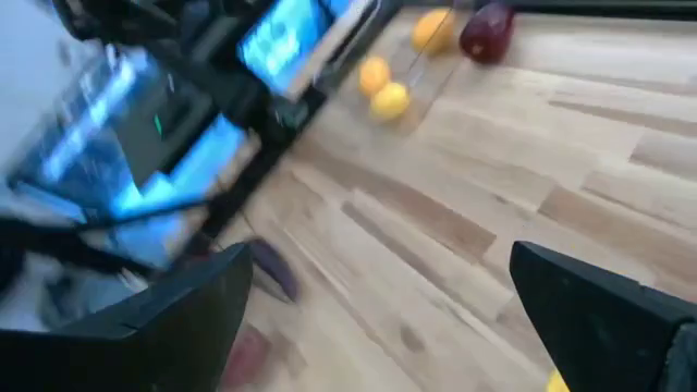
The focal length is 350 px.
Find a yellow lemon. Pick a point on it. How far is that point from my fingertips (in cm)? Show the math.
Where the fingertips would meet: pixel (389, 256), depth ≈ 10.9 cm
Yellow lemon: pixel (390, 99), depth ≈ 54.0 cm
Forward = object depth − fingertip depth = 54.0 − 10.9 = 43.1 cm
Right of the fingertips ≈ 4.3 cm
Down from the fingertips ≈ -16.6 cm
Straight-line distance = √(forward² + right² + down²) = √(43.1² + 4.3² + (-16.6)²) = 46.4 cm
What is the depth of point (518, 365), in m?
0.332
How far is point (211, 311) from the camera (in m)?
0.082
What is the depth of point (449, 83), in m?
0.555
